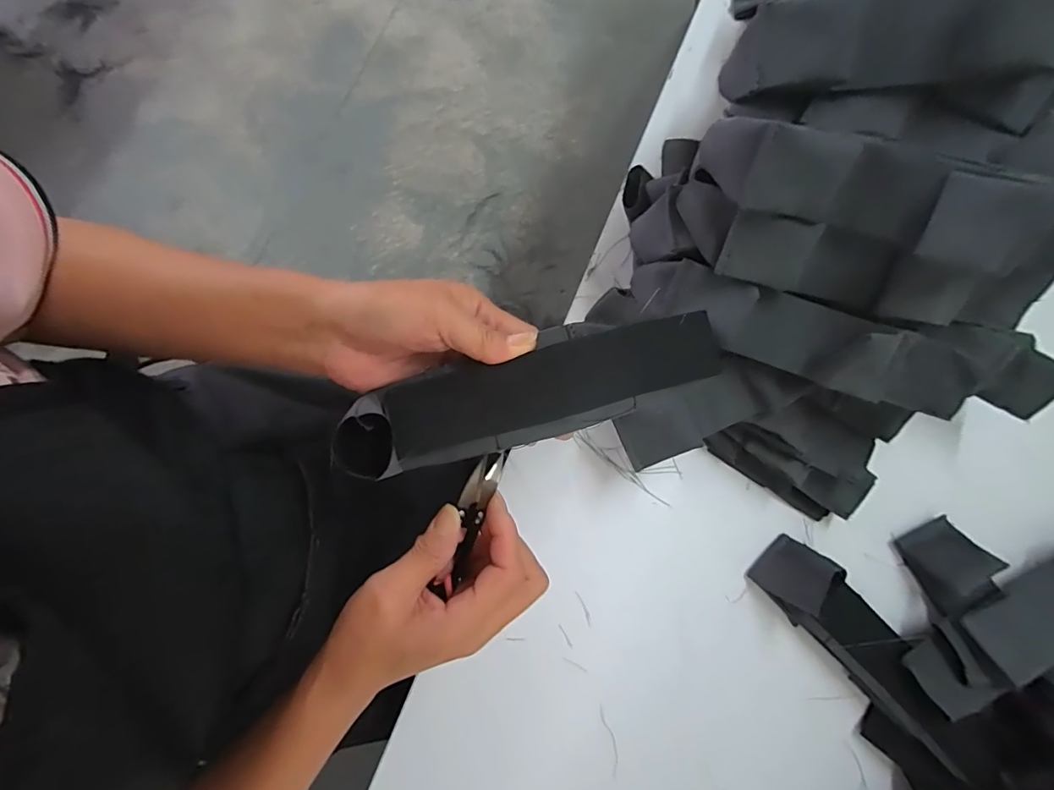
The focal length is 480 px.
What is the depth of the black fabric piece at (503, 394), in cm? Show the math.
Edges: (333, 441), (719, 350)
True size ≈ 20.8 cm
Size in the image = √((719 - 333)² + (441 - 350)²) = 397 px
Distance from the camera = focal length × true size / size in the image = 480 × 20.8 / 397 = 25.1 cm
